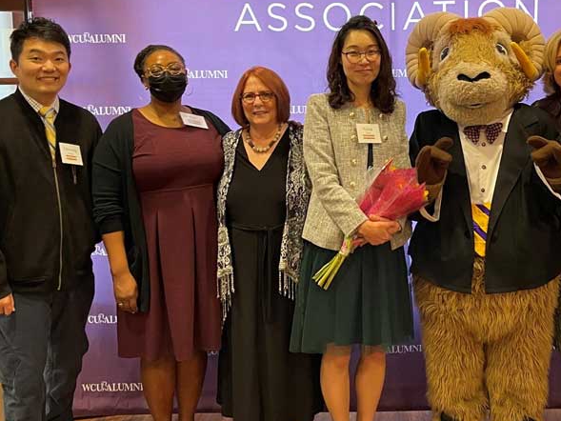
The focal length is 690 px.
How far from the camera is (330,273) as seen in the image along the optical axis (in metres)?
2.30

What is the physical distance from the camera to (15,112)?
2.35 m

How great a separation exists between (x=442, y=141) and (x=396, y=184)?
212 millimetres

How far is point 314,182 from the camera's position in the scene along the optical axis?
2280 mm

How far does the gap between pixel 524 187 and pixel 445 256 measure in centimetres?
35

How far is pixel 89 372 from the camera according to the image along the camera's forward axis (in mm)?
3134

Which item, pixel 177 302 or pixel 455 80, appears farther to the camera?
pixel 177 302

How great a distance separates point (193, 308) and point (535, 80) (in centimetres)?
142

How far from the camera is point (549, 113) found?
2.28 metres

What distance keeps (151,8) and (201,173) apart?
2.76 ft

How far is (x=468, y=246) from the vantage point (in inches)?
88.2

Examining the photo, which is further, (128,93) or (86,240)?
(128,93)

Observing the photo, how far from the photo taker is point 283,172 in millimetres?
2387

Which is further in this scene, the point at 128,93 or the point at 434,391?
the point at 128,93

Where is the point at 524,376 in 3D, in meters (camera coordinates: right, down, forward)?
(0.83, 0.57, 2.32)

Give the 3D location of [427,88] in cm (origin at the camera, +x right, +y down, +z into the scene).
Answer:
(50, -42, 230)

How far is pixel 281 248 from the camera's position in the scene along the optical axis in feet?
7.88

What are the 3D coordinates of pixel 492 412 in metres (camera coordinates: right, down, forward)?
(0.74, 0.71, 2.41)

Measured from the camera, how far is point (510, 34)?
225 centimetres

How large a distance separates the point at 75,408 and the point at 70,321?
30.1 inches

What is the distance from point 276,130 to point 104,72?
899 millimetres
